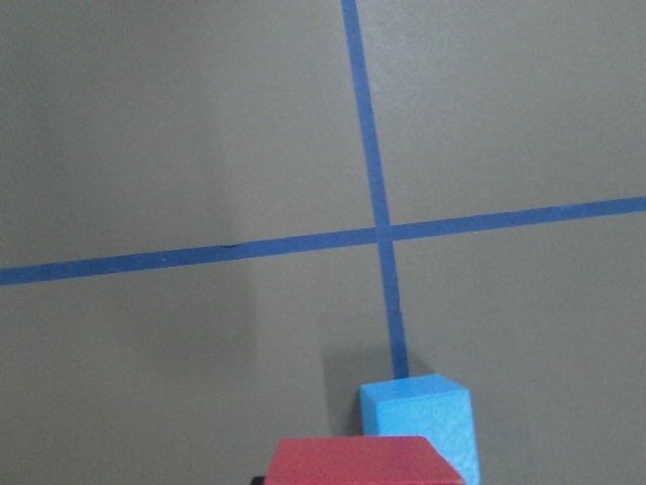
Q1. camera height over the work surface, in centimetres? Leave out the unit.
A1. 29.2

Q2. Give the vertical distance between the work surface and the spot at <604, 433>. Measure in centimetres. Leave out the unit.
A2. 0.0

